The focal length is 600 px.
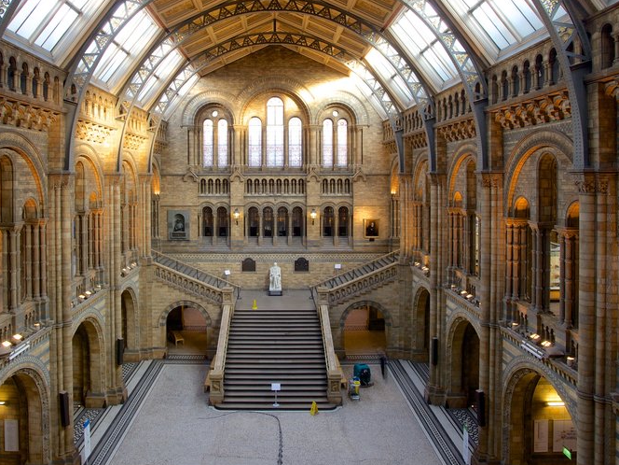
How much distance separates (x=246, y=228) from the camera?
3901cm

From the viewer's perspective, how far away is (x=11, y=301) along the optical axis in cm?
1722

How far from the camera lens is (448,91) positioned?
79.7ft

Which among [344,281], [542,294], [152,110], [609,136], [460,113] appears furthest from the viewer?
[344,281]

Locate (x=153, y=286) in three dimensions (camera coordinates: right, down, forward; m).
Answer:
(-8.68, 2.97, 32.97)

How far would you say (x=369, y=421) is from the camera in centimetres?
2464

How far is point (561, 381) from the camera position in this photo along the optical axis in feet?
52.0

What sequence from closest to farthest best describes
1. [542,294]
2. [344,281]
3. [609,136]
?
[609,136] → [542,294] → [344,281]

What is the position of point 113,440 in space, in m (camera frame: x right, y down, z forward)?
(-7.36, 7.76, 22.26)

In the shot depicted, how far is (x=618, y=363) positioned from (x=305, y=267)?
26.0 m

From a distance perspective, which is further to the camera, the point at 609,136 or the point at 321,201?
the point at 321,201

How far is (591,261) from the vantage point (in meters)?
14.2

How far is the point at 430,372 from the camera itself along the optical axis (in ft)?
87.2

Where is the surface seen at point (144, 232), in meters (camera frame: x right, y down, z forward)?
(-9.06, -0.03, 32.57)

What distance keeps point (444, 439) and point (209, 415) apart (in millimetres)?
9401

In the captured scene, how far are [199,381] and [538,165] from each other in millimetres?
18900

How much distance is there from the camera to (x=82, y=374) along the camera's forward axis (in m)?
25.8

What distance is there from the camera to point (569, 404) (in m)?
15.5

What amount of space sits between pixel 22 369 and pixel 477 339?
17808mm

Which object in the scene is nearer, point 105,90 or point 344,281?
point 105,90

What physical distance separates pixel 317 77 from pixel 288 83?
188cm

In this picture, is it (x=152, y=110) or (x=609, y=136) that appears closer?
(x=609, y=136)

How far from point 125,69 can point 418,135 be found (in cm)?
1442
